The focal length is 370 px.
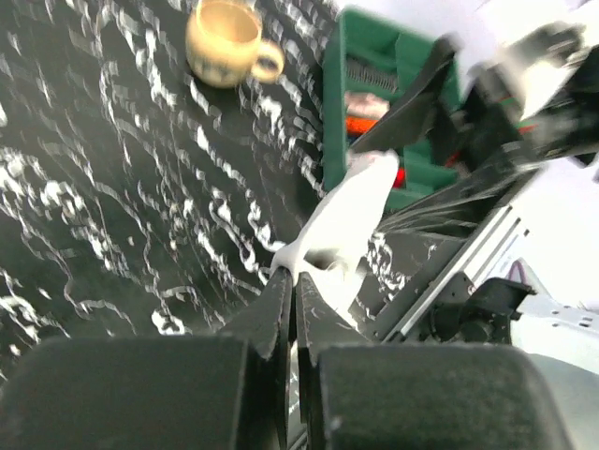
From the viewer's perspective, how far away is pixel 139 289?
0.429 metres

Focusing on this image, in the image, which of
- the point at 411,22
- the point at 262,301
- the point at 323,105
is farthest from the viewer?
the point at 411,22

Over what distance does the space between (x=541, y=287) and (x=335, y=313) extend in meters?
0.772

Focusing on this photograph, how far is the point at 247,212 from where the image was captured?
507mm

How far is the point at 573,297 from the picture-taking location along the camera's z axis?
712 mm

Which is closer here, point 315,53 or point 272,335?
point 272,335

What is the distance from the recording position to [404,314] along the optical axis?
1.864 feet

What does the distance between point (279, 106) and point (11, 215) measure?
0.379 m

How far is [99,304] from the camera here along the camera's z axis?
0.409m

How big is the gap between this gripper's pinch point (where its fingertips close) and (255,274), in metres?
0.346

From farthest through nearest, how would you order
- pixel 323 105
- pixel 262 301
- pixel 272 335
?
pixel 323 105
pixel 262 301
pixel 272 335

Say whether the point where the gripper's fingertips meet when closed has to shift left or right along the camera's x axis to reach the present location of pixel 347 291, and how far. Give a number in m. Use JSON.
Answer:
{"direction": "right", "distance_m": 0.025}

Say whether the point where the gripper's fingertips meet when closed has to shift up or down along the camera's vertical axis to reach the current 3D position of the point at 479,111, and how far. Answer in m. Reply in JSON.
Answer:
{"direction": "up", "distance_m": 0.111}

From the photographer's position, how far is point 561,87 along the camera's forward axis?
0.914 ft

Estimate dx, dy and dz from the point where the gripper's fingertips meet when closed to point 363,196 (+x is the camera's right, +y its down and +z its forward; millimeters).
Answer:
(34, -35, 36)

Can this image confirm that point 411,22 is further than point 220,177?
Yes

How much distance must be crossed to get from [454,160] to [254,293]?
0.292 metres

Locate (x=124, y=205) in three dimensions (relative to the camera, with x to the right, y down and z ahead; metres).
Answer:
(-0.216, -0.028, 0.446)

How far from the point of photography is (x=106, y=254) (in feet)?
1.391

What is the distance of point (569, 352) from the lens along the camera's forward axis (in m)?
0.399

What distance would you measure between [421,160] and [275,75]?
26.5 centimetres

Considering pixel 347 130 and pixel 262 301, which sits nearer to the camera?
pixel 262 301

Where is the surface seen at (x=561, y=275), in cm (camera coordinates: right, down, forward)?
(52.1, 9.3, 72.2)

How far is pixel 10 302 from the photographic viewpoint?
1.239 ft

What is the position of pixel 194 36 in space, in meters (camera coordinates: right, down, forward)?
(-0.135, -0.243, 0.458)

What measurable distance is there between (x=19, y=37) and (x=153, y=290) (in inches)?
13.97

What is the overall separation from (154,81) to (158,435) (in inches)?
21.95
